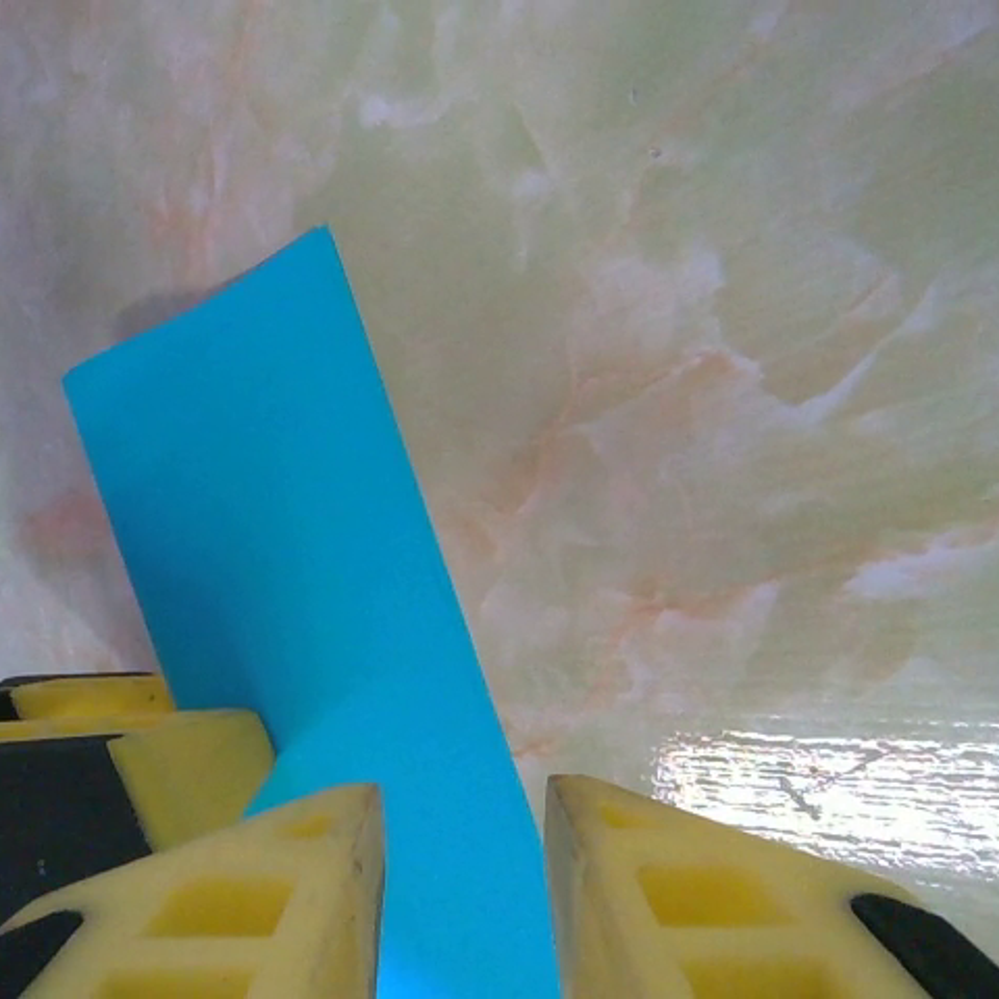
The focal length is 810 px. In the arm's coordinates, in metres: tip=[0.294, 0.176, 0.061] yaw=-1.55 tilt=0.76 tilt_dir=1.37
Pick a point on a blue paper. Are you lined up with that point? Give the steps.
Blue paper: at (261, 490)
Spot straight below the gripper: (676, 663)
Offset right in the image: about -0.094 m
Offset up in the image: about 0.016 m
Image right, in the arm's axes = (cos(yaw), sin(yaw)) = (cos(-1.55), sin(-1.55)) = (0.021, -1.000)
Image up, in the arm's axes = (-sin(yaw), cos(yaw)) = (1.000, 0.021)
Move = offset right * image right + offset up * image up = -0.094 * (0.021, -1.000) + 0.016 * (1.000, 0.021) = (0.014, 0.094) m
New position = tip + move = (0.294, 0.176) + (0.014, 0.094) = (0.308, 0.270) m
Length of the move = sqrt(0.014^2 + 0.094^2) = 0.095 m
Lined up (within 0.02 m)? 0.095 >= 0.02, so no
